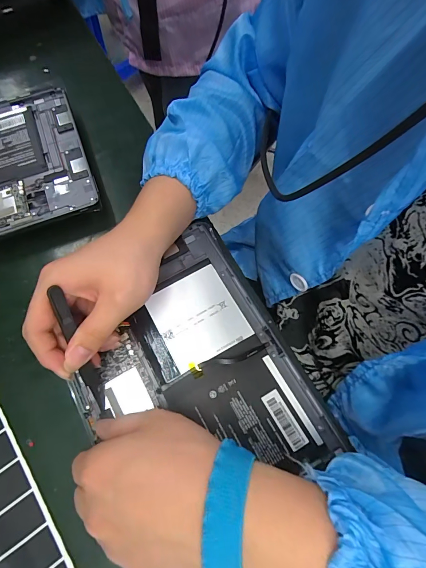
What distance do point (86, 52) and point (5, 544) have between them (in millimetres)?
545

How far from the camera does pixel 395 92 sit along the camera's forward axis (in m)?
0.192

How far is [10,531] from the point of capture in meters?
0.252

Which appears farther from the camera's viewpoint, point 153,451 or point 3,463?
point 3,463

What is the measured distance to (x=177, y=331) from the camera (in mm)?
283

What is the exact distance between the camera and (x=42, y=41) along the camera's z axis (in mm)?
401

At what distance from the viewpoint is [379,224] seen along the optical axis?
8.91 inches

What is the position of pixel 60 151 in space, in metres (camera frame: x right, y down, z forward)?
(-0.167, -0.145, 0.325)

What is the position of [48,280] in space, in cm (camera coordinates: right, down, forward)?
(-11.3, -0.3, 20.8)

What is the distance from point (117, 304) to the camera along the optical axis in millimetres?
216

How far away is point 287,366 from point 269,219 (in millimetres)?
134

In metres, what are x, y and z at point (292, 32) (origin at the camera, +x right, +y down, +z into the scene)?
(0.059, -0.194, 0.244)

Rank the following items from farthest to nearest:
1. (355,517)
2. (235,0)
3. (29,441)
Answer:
1. (235,0)
2. (29,441)
3. (355,517)

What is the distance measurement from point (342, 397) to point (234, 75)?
328 mm

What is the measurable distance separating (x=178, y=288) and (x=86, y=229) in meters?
0.125

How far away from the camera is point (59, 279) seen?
210 mm

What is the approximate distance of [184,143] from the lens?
0.890ft

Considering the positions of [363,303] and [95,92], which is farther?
[95,92]

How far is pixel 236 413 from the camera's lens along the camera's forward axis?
0.884 feet

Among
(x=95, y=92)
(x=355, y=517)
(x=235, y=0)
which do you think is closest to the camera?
(x=355, y=517)

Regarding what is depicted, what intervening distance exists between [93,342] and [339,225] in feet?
0.683

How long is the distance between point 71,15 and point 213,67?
0.282 metres
